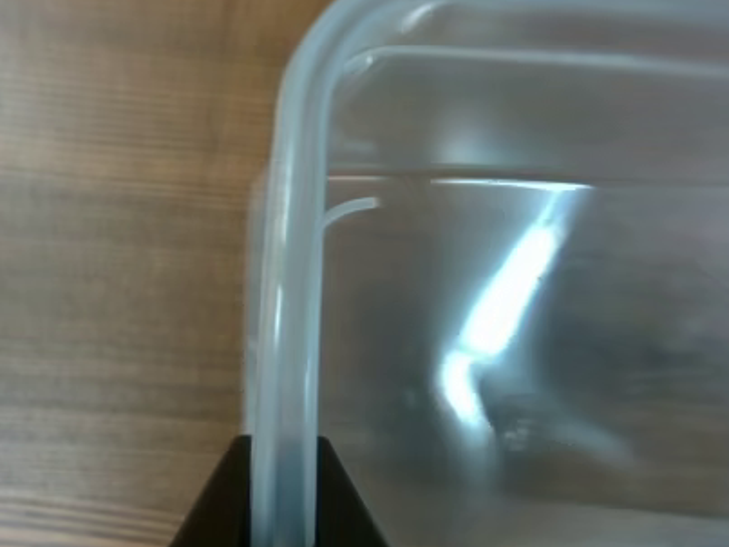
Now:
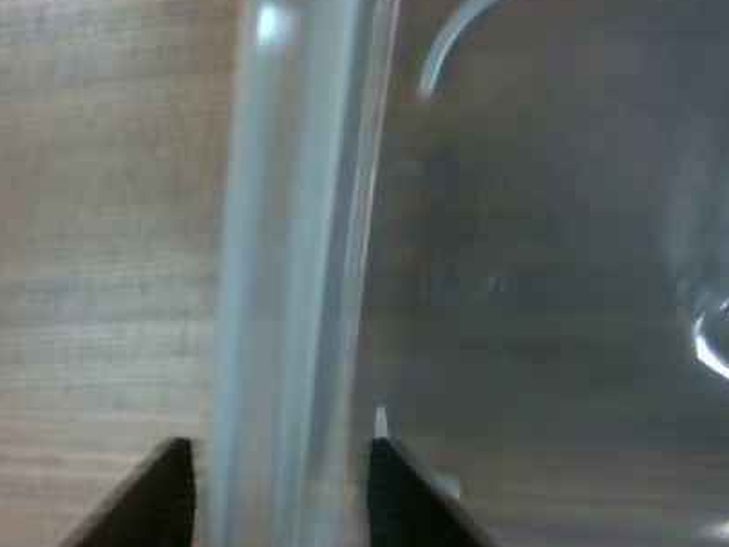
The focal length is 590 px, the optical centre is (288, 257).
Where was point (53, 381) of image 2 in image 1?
out of view
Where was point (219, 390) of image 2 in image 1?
[97, 472]
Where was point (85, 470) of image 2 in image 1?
out of view
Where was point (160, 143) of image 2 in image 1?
[95, 279]
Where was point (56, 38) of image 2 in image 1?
[42, 201]
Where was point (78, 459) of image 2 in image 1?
out of view
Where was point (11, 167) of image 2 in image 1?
out of view
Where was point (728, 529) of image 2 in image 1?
out of view
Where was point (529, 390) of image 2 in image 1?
hidden
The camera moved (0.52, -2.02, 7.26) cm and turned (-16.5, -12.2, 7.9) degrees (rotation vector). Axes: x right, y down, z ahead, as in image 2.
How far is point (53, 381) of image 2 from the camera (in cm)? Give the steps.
Same point in image 1: out of view, so can't triangulate
Depth ≈ 18.2 cm
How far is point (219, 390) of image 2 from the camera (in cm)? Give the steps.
Same point in image 1: (97, 472)
Lens distortion: small
With the camera's turn undone = (97, 472) rotated by (16.5, 12.2, -7.9) degrees = (253, 302)
Parallax in y = 302 − 390 = -88 px
Pixels from centre = 302 − 257 = 45 px
Depth = (focal length × move down − pixels from centre × move ahead) ÷ parallax = (590 × (-2.02) − 45 × 7.26) ÷ (-88) = (-1191.8 − 326.7) ÷ (-88) = -1518.5 ÷ (-88) = 17.3 cm
